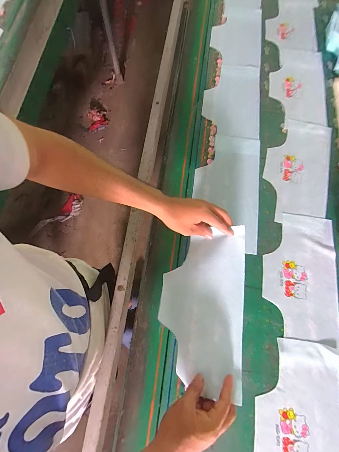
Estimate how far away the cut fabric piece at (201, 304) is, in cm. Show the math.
Endpoints: (212, 227), (209, 399)
Physical span: about 35.1 cm
Span in pixels = sqrt((212 - 209)^2 + (399 - 227)^2) = 172 px
Focal length: about 220 px
Distance = focal length * physical span / span in pixels = 220 * 35.1 / 172 = 44.9 cm
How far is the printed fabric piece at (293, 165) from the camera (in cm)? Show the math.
Endpoints: (287, 120), (281, 222)
Physical span: about 27.5 cm
Span in pixels = sqrt((287 - 281)^2 + (222 - 120)^2) = 102 px
Distance = focal length * physical span / span in pixels = 220 * 27.5 / 102 = 59.3 cm
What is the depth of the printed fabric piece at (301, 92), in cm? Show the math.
Endpoints: (299, 50), (299, 121)
Physical span: about 22.5 cm
Span in pixels = 121 - 50 = 71 px
Distance = focal length * physical span / span in pixels = 220 * 22.5 / 71 = 69.7 cm
